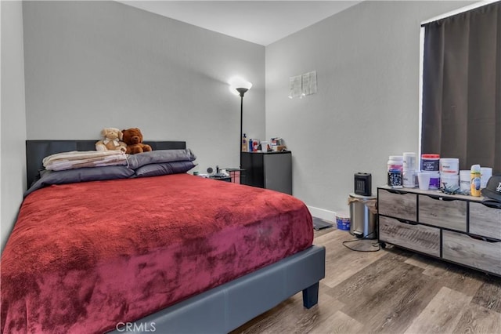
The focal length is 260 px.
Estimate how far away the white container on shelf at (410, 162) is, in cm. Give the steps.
Endpoints: (409, 152), (409, 170)
True size ≈ 16.0 cm
Size in the image = 170 - 152 = 18 px
Distance = focal length * true size / size in the image = 260 * 16.0 / 18 = 231.1 cm
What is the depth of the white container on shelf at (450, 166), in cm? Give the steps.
Endpoints: (439, 166), (459, 166)
True size ≈ 15.7 cm
Size in the image = 459 - 439 = 20 px
Distance = focal length * true size / size in the image = 260 * 15.7 / 20 = 204.1 cm
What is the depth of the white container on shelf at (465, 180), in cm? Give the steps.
Endpoints: (466, 169), (466, 192)
True size ≈ 17.4 cm
Size in the image = 192 - 169 = 23 px
Distance = focal length * true size / size in the image = 260 * 17.4 / 23 = 196.7 cm
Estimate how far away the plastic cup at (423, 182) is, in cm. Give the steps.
Endpoints: (423, 171), (423, 190)
True size ≈ 15.8 cm
Size in the image = 190 - 171 = 19 px
Distance = focal length * true size / size in the image = 260 * 15.8 / 19 = 216.2 cm
